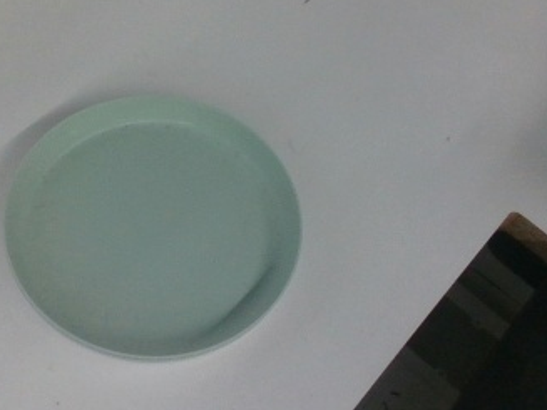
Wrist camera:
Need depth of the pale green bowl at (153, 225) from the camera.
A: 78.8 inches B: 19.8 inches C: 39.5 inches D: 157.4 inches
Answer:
B
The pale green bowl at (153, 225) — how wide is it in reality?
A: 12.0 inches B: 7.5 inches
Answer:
B
